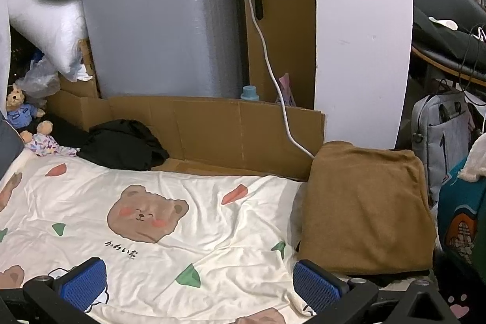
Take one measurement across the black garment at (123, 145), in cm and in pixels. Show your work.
Real span ≈ 16.7 cm
Edges: (122, 169), (126, 119)
Span in pixels = sqrt((126 - 122)^2 + (169 - 119)^2) = 50 px
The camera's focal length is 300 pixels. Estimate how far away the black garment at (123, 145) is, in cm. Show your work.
Depth = focal length * real span / span in pixels = 300 * 16.7 / 50 = 100.2 cm
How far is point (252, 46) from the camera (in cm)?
94.1
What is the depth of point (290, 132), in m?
0.744
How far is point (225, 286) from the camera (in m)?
0.560
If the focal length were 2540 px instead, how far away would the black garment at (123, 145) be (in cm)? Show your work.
Depth = focal length * real span / span in pixels = 2540 * 16.7 / 50 = 848.4 cm
